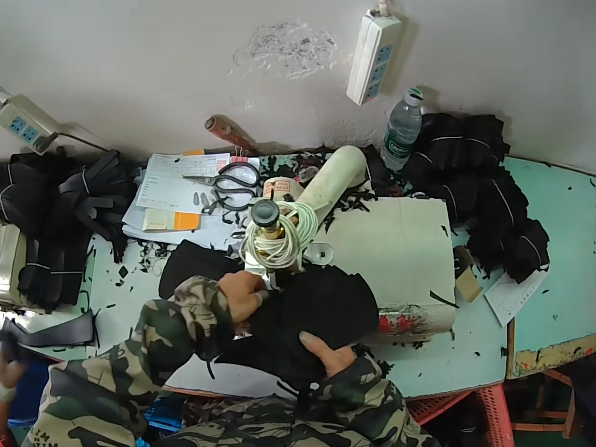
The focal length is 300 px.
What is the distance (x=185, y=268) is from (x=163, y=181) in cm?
23.5

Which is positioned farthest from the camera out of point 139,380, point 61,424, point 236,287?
point 236,287

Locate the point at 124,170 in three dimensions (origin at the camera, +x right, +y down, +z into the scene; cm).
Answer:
(-39.7, -13.3, 60.1)

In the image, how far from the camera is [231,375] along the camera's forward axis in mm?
519

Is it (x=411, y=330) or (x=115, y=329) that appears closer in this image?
(x=411, y=330)

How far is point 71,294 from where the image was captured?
1.929 ft

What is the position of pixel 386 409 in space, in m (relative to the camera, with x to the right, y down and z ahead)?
(0.128, 0.237, 0.323)

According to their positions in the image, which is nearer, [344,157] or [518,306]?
[344,157]

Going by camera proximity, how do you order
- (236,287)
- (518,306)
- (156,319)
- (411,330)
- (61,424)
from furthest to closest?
1. (518,306)
2. (411,330)
3. (236,287)
4. (156,319)
5. (61,424)

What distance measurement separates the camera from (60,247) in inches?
22.21

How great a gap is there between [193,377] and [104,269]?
1.153 feet

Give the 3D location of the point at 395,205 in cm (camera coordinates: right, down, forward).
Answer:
(16.2, -3.1, 47.7)

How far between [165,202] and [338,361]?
0.511 meters

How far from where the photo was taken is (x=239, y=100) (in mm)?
532

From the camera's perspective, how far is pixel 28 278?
20.03 inches

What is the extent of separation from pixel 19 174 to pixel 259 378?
31.41 inches

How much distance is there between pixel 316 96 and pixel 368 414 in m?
0.528

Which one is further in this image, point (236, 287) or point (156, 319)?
point (236, 287)

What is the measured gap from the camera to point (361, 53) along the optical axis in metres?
0.377

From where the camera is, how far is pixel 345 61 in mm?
434

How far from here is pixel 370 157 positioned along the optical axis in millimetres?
644

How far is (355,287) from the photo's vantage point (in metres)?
0.426

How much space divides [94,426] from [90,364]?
0.074 meters
